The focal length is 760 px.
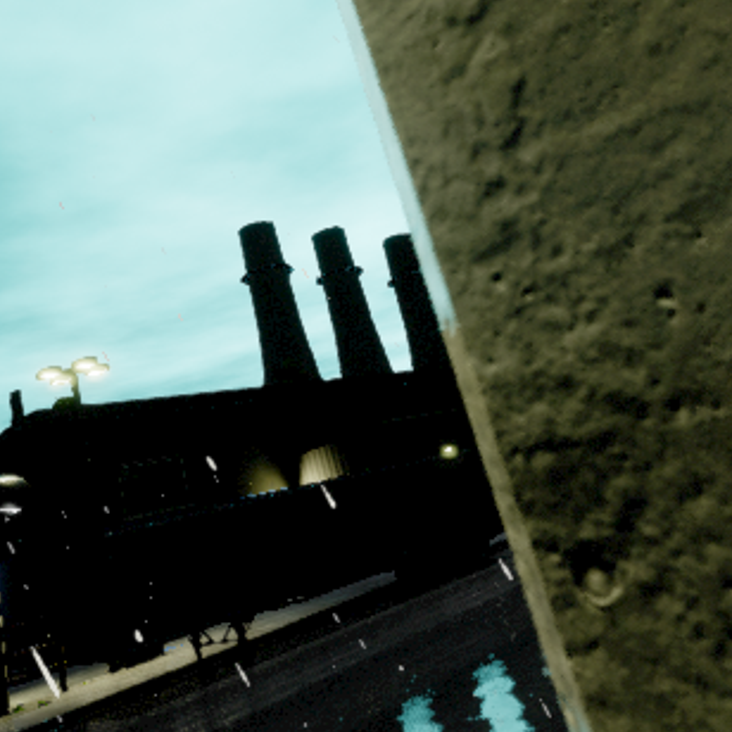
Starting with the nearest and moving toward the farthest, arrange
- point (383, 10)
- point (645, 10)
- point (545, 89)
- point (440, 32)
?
point (645, 10)
point (545, 89)
point (440, 32)
point (383, 10)

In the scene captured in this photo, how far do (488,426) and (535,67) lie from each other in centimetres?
20

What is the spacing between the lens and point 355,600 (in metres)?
27.4

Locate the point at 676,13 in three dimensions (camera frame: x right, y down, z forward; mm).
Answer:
(148, -169, 344)

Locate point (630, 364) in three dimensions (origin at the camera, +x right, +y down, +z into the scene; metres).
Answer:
(0.13, 0.00, 0.38)

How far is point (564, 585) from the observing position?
0.42 metres

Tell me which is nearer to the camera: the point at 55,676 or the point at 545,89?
the point at 545,89

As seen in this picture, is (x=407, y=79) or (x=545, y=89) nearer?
(x=545, y=89)

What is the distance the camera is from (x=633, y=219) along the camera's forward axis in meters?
0.37

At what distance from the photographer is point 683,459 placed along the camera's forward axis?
368 millimetres

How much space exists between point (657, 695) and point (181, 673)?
24013 mm

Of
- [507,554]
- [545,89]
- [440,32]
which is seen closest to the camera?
[545,89]

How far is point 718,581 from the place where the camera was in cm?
36

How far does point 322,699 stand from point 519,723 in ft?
17.9

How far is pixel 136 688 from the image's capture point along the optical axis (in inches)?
846

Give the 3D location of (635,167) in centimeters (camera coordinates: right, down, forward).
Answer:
(13, -10, 37)

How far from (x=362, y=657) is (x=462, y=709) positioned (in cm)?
655

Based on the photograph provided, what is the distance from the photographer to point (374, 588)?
29.4 meters

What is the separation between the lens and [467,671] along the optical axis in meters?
14.2

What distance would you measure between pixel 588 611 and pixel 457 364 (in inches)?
6.1

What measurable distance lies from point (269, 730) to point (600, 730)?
14.8 metres

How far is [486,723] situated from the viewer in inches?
434

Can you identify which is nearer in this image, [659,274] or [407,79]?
[659,274]
